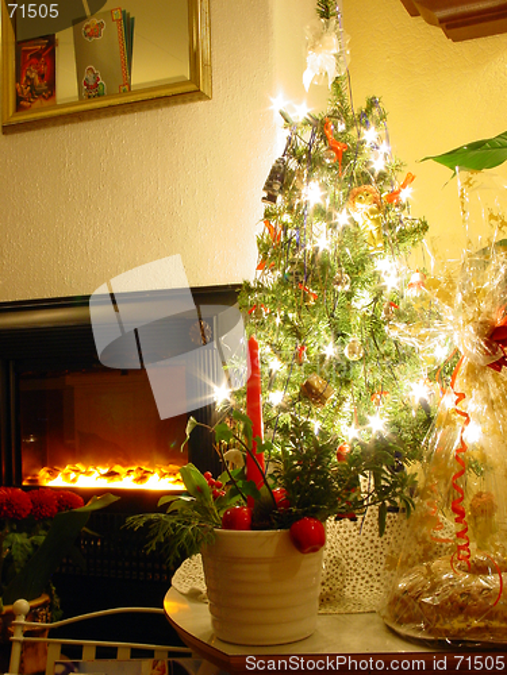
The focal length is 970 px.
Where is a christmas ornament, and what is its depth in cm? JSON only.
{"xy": [325, 51], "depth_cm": 159.1}
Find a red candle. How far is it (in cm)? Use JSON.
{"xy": [254, 412], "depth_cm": 108.3}
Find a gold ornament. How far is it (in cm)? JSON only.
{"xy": [368, 213], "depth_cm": 149.6}
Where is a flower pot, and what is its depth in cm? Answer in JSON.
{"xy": [261, 587], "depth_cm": 101.7}
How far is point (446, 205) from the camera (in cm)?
217.5
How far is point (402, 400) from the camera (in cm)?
145.5
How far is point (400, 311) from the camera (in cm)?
146.3
